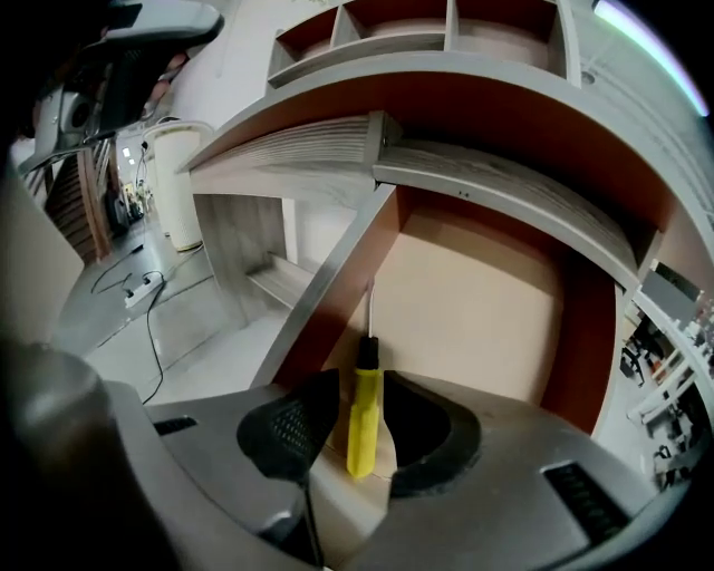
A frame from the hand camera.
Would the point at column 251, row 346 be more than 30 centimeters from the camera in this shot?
Yes
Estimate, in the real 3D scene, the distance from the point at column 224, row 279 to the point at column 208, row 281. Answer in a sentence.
It comes to 9.0 centimeters.
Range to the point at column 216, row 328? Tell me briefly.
About 62.6 centimeters.
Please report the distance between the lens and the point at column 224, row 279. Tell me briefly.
Looks like 54.2 centimeters.
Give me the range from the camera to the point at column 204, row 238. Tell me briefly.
42.7 centimeters from the camera.
